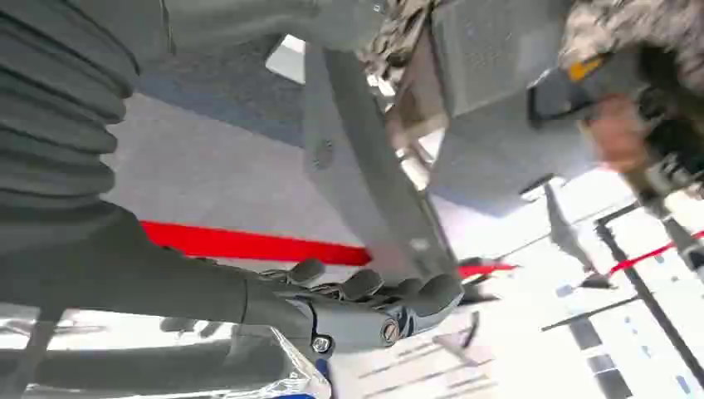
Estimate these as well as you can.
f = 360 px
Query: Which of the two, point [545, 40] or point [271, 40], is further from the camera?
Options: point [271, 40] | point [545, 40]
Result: point [271, 40]
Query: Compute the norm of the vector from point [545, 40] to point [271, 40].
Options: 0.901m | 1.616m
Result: 0.901m
